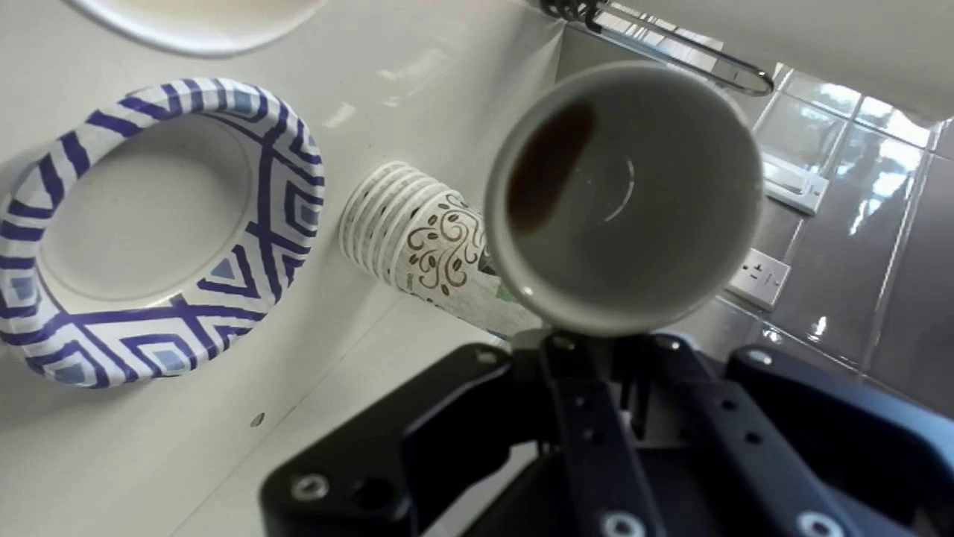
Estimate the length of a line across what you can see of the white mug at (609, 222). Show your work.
True size ≈ 6.6 cm
Edges: (547, 323), (699, 80)
Size in the image = √((699 - 547)² + (323 - 80)²) = 287 px
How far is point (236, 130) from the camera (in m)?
0.260
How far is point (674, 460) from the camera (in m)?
0.095
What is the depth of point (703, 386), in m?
0.103
